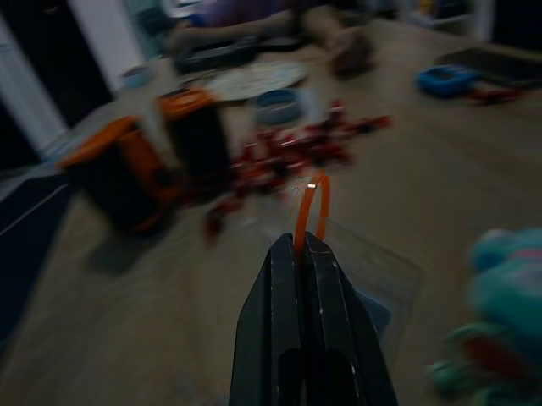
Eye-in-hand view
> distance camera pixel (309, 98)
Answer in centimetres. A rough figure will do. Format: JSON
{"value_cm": 54}
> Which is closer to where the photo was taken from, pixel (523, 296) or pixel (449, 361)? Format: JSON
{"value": "pixel (523, 296)"}
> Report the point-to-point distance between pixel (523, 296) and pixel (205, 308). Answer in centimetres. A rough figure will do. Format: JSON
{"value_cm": 20}
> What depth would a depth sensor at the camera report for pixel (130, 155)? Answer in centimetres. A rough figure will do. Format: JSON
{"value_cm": 31}
